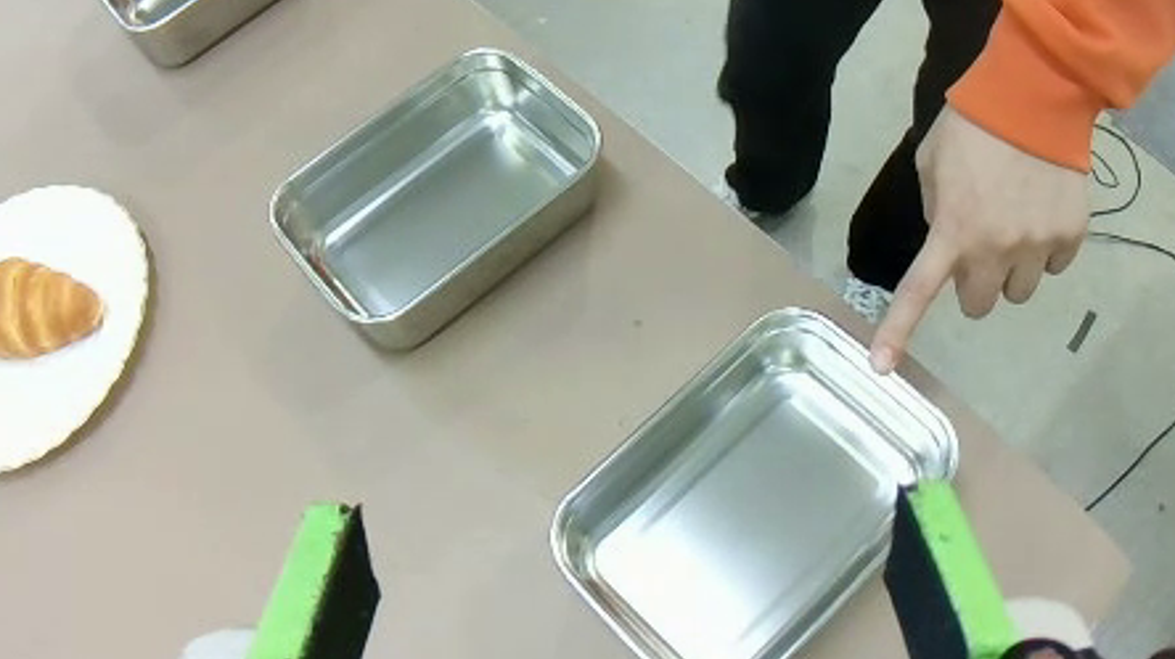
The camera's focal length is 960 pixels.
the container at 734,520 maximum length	18 cm
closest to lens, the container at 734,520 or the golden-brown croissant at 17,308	the container
